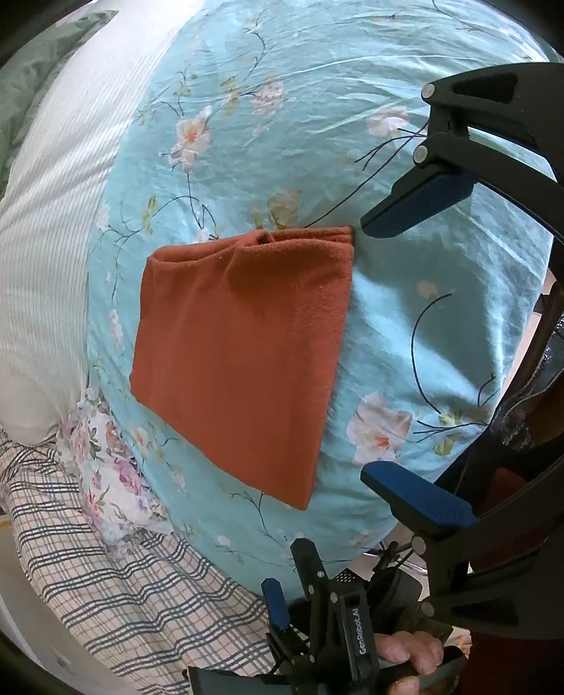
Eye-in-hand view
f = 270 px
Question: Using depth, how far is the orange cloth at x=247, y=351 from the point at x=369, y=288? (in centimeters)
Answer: Roughly 11.0 cm.

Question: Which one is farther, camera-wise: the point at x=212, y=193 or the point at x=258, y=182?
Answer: Farther: the point at x=212, y=193

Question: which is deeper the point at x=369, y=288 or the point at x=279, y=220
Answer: The farther one is the point at x=279, y=220.

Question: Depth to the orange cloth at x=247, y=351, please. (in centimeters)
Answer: Roughly 22.1 cm.

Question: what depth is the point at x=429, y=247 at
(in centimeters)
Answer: Estimated at 14.8 cm.

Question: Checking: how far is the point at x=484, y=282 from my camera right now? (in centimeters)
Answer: Around 12.8 cm.

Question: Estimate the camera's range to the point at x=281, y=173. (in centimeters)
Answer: It's roughly 20.1 cm from the lens.

